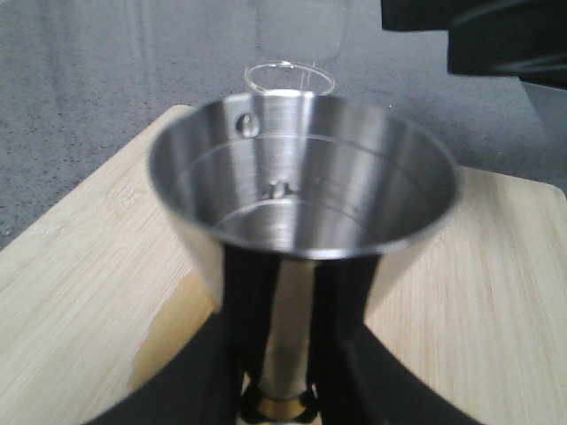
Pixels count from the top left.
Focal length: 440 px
For this image, determine the depth of point (234, 114). Around 0.084 metres.
Less than 1 metre from the camera: is that where point (84, 14) is? Return a boolean. True
Distance of point (181, 150) from the lens? Around 0.076 metres.
What's nearer the camera in this picture, point (365, 369) or point (346, 89)? Point (365, 369).
Point (376, 351) is how far from the camera? Around 0.084 metres.
